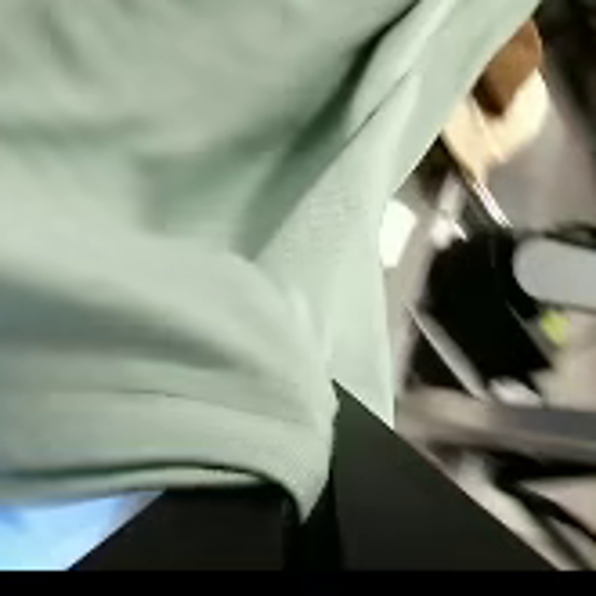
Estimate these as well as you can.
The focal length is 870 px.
Operator: For this image, is the camera closer to pixel (478,102) or not, when compared with pixel (413,341)? Return a boolean.
Robot: false
Operator: Is pixel (402,214) less than 62 in from the camera? Return a boolean.
Robot: true
Operator: How far away does pixel (456,218) sit from the point where this was shot? Roughly is fine.
Robot: Estimated at 34 in.
Operator: What distance separates pixel (478,102) from pixel (402,214)? Roughly is fine.
Robot: Close to 7 in.
Operator: what is distance between pixel (424,474) and pixel (438,160)
Roughly is fine.
Robot: Roughly 31 in in a straight line.
Operator: how far apart pixel (536,225) and pixel (413,341)
Roughly is fine.
Robot: 15 in
